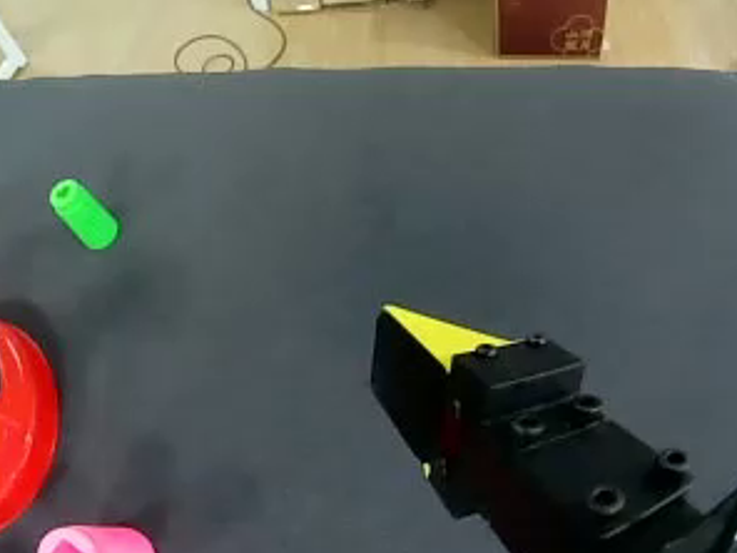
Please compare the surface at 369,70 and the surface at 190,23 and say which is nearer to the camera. surface at 369,70
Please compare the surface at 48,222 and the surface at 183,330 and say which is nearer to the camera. surface at 183,330
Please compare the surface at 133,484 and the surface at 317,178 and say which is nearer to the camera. surface at 133,484
